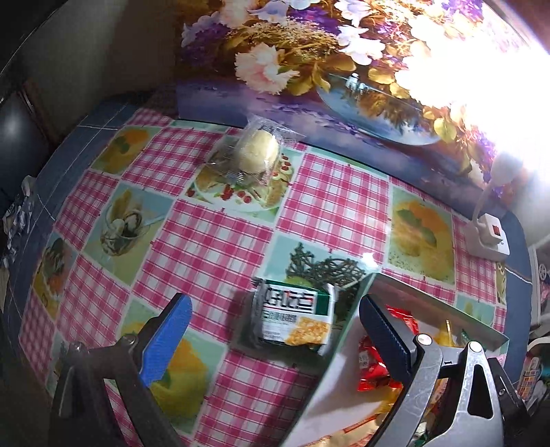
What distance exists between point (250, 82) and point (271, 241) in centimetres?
21.3

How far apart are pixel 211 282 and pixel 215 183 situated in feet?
0.389

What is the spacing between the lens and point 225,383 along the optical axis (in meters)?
0.156

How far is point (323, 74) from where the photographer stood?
192mm

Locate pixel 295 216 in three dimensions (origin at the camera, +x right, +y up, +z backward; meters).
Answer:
(0.023, 0.021, -0.226)

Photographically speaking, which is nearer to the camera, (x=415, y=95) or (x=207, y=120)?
(x=415, y=95)

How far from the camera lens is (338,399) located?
0.149m

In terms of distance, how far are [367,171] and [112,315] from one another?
14.52 inches

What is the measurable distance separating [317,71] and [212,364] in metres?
0.334

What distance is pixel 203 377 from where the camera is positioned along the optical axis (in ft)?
0.518

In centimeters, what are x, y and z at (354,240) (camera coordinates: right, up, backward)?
(8.6, -0.4, -21.7)

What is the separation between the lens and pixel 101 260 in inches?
7.85

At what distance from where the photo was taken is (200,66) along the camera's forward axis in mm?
219

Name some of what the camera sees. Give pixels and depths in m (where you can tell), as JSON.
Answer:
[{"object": "floral backboard", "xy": [309, 52]}, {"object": "wrapped round cake", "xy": [258, 151], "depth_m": 0.218}, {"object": "table", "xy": [213, 248], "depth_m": 0.211}, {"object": "green-and-white cracker pack", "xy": [296, 320], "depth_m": 0.160}, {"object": "tray", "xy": [347, 330]}]

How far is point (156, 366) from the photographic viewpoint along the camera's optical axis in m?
0.063

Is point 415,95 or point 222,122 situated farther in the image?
point 222,122

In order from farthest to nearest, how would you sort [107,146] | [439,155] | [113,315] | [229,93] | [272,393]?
1. [107,146]
2. [229,93]
3. [439,155]
4. [113,315]
5. [272,393]

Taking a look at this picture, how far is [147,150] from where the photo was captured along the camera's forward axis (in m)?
0.273
